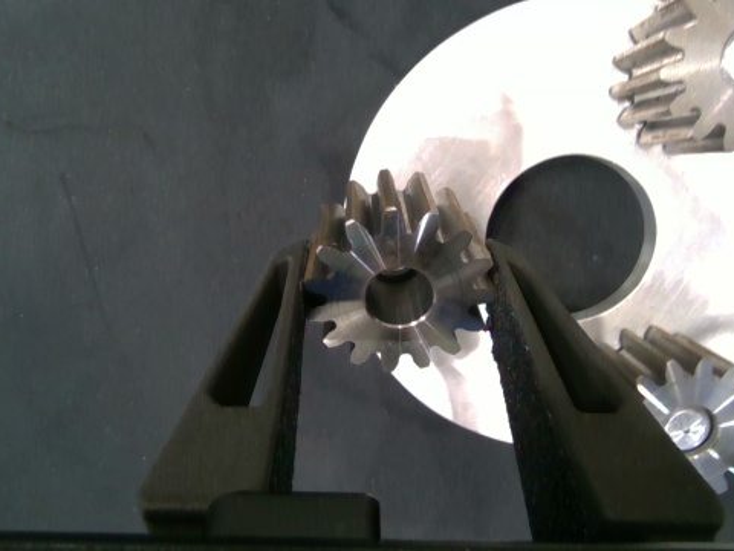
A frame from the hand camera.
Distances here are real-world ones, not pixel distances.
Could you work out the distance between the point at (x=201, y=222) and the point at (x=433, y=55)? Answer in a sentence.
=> A string stretched from the point at (x=201, y=222) to the point at (x=433, y=55) would measure 3.4 in.
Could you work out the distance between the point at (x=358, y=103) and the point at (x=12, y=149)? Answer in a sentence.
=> A string stretched from the point at (x=358, y=103) to the point at (x=12, y=149) would measure 4.3 in.
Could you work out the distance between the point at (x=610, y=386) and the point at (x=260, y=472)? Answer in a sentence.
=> A string stretched from the point at (x=610, y=386) to the point at (x=260, y=472) would measure 2.2 in.
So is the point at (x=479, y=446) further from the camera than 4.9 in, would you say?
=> yes
